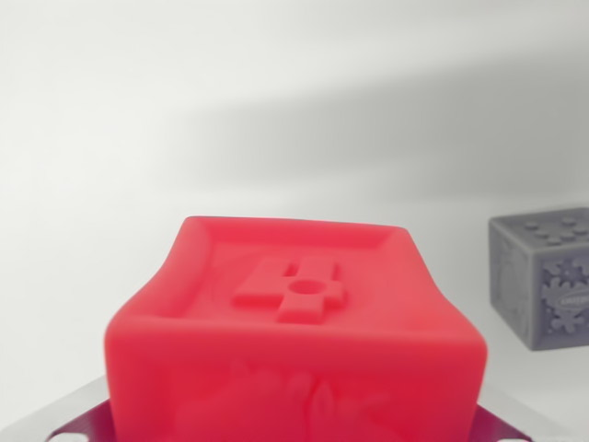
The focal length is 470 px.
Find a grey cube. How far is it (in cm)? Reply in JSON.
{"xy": [545, 276], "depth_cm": 21.9}
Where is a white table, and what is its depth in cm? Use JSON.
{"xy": [184, 110], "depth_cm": 24.7}
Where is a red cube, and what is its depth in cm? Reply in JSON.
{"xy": [294, 341], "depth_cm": 6.7}
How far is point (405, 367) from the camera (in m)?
0.069
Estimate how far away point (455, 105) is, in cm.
24.5
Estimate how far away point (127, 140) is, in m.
0.252
